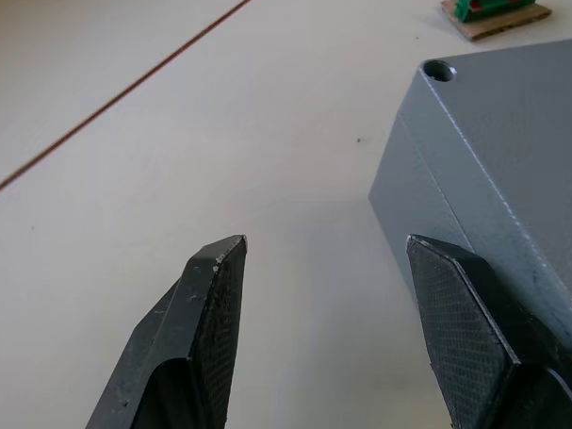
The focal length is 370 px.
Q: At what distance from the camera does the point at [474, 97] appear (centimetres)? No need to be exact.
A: 9 cm
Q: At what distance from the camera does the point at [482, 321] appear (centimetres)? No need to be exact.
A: 6 cm
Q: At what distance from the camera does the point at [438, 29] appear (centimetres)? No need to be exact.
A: 19 cm
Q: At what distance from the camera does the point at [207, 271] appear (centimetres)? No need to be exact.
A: 7 cm
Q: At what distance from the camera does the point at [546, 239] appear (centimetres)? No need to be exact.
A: 7 cm
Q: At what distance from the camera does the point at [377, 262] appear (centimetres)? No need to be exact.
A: 13 cm
